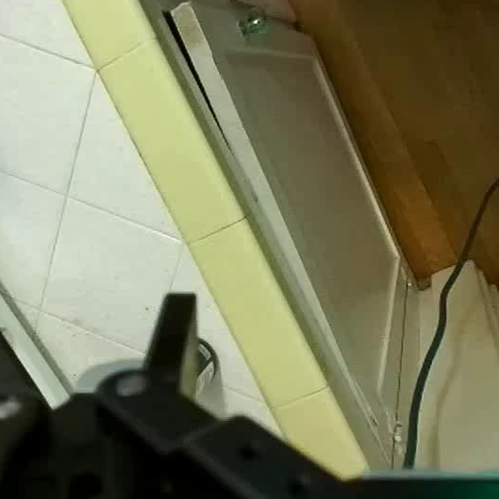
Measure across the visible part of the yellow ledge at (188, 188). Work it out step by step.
Real size ≈ 5.3 cm
Opposite edges: (166, 200), (223, 172)
Size in the image = √((223 - 166)² + (200 - 172)²) = 64 px
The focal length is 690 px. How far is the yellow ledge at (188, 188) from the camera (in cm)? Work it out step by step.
Depth = focal length × real size / size in the image = 690 × 5.3 / 64 = 57.1 cm
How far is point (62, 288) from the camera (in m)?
0.610
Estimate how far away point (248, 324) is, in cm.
57.3
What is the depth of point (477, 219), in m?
1.356
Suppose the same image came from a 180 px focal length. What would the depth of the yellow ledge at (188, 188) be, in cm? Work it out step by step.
Depth = focal length × real size / size in the image = 180 × 5.3 / 64 = 14.9 cm
